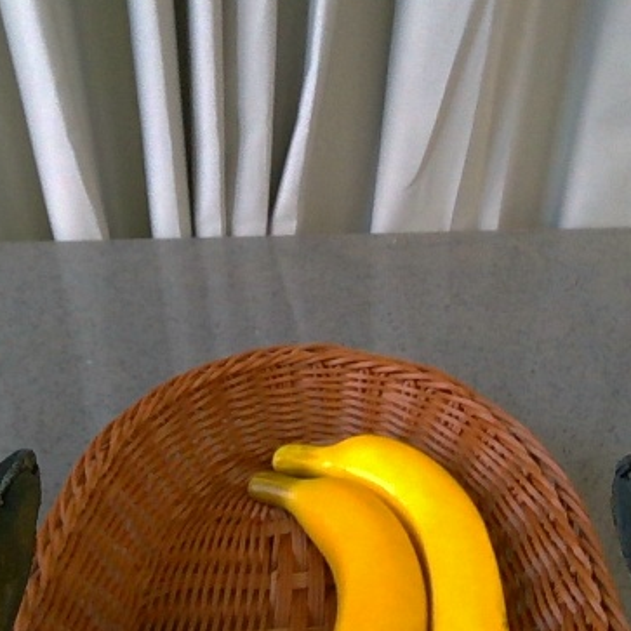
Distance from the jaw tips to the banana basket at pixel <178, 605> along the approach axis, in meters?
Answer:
~0.141 m
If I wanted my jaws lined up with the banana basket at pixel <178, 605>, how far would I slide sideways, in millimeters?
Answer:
52 mm left
